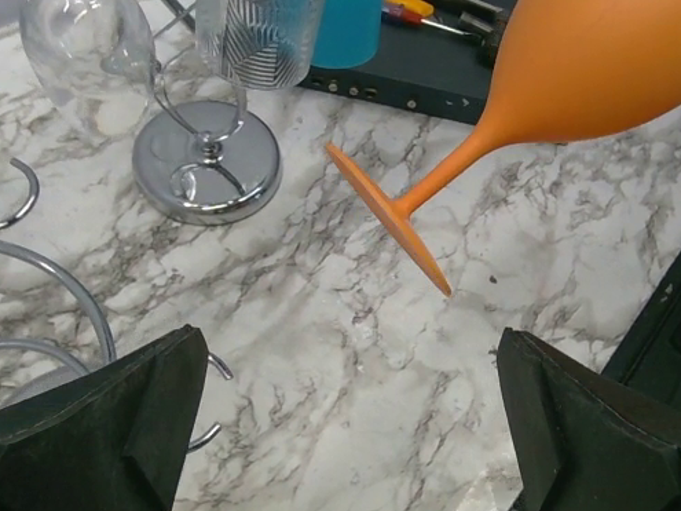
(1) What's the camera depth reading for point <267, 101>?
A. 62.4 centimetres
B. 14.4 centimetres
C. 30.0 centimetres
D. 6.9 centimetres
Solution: A
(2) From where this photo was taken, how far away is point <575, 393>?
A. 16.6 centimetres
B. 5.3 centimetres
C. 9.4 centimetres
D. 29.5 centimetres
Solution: C
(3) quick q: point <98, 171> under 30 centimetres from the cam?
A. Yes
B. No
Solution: B
